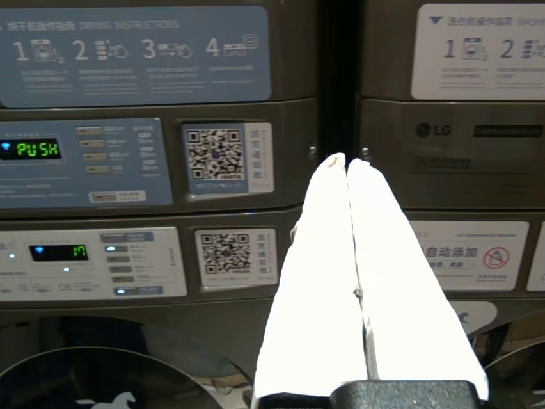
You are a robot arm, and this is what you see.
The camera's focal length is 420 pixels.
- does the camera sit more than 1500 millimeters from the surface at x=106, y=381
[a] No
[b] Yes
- [a] No
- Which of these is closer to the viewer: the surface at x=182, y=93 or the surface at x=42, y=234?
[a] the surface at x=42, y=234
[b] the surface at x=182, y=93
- [b] the surface at x=182, y=93
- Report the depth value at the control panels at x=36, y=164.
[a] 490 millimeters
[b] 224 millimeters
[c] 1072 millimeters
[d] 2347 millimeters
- [a] 490 millimeters
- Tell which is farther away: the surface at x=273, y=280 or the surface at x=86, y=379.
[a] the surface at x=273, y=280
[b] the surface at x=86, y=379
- [b] the surface at x=86, y=379
